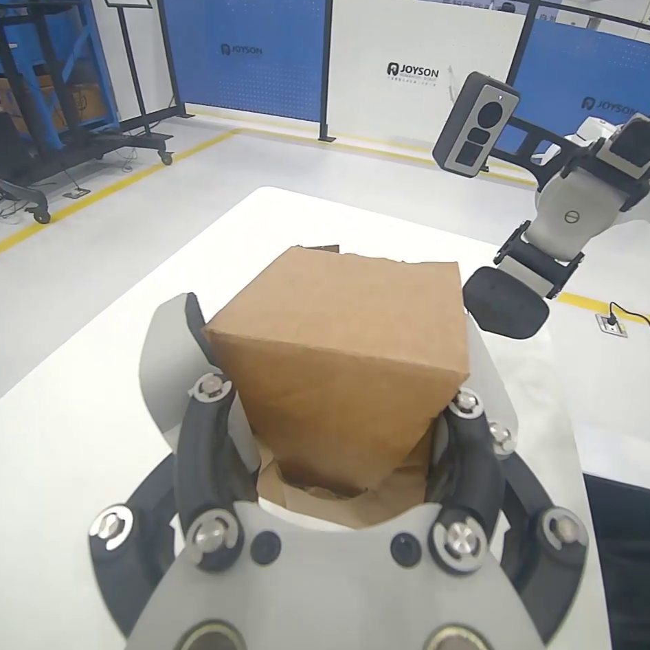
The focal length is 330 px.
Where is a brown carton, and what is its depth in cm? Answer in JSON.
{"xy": [344, 355], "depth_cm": 9.1}
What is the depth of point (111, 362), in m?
0.364
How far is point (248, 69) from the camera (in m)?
2.854
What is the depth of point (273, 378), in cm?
10.2
